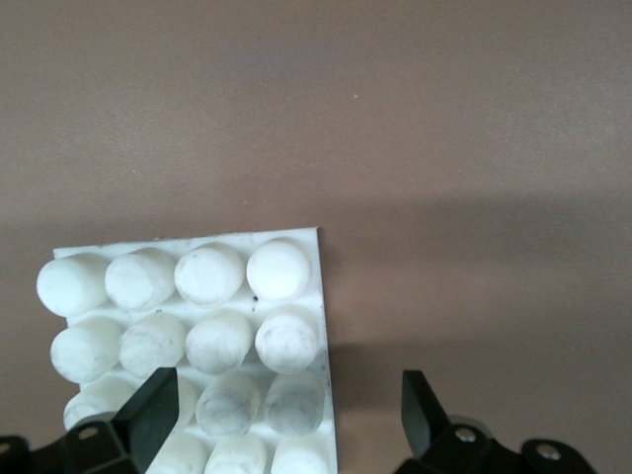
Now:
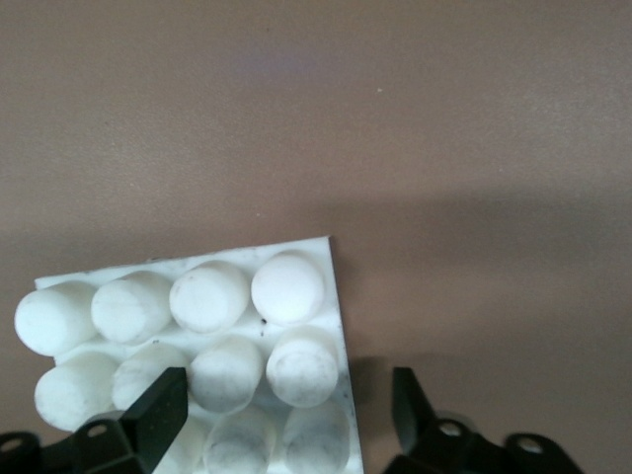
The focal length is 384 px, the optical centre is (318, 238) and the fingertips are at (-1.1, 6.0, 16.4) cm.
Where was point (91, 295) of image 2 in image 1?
[105, 266]
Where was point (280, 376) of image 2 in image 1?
[267, 345]
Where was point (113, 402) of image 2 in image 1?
[119, 360]
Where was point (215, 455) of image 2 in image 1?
[207, 411]
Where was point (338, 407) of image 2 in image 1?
[315, 376]
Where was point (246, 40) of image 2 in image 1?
[239, 47]
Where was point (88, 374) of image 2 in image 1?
[99, 335]
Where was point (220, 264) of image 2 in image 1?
[220, 245]
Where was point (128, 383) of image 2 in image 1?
[134, 344]
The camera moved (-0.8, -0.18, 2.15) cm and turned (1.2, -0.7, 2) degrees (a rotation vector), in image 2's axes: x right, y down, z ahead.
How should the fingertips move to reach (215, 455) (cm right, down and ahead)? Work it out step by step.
In image 1: (207, 411)
Lens distortion: small
Without the rotation = (207, 411) rotated by (-1.2, 0.7, -2) degrees = (217, 424)
Shift in y = 424 - 455 = -31 px
Pixels from centre = 424 - 238 = 186 px
Depth = (focal length × move down - pixels from centre × move ahead) / shift = (384 × (-0.18) - 186 × 2.15) / (-31) = (-69.12 - 399.9) / (-31) = -469.02 / (-31) = 15.1 cm
Right of the camera ≈ -4.1 cm
Down from the camera ≈ 8.7 cm
From the fingertips = (right, down, depth) - fingertips = (-4.1, 8.7, 15.1) - (-1.1, 6.0, 16.4) = (-3.0, 2.7, -1.3) cm
If I closed now, would that point be between the fingertips? no
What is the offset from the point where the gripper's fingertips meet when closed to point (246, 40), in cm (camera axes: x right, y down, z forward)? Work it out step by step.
In image 1: (239, 47)
Lens distortion: small
Without the rotation = (239, 47) rotated by (-1.2, 0.7, -2) degrees = (238, 60)
Shift in y = 60 - 40 = 20 px
Pixels from centre = 60 - 238 = -178 px
Depth = (focal length × move down - pixels from centre × move ahead) / shift = (384 × (-0.18) - (-178) × 2.15) / 20 = (-69.12 - (-382.7)) / 20 = 313.58 / 20 = 15.7 cm
Right of the camera = (x - centre x) × depth / focal length = (246 - 318) × 15.7 / 384 = -2.9 cm
Down from the camera = (y - centre y) × depth / focal length = (40 - 238) × 15.7 / 384 = -8.1 cm
From the fingertips = (right, down, depth) - fingertips = (-2.9, -8.1, 15.7) - (-1.1, 6.0, 16.4) = (-1.8, -14.1, -0.7) cm
If I closed now, would that point be between the fingertips? no
